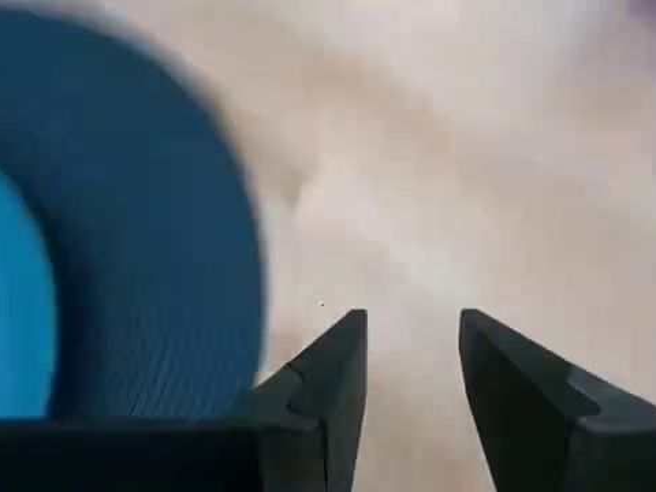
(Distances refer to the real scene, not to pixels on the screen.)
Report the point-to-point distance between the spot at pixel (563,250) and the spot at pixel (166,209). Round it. 8 in
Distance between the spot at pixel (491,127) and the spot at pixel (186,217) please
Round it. 7 in
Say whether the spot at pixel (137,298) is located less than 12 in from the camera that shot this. yes
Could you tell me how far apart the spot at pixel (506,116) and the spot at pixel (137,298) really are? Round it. 9 in
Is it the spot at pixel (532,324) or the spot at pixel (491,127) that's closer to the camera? the spot at pixel (532,324)
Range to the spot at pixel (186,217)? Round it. 10 in
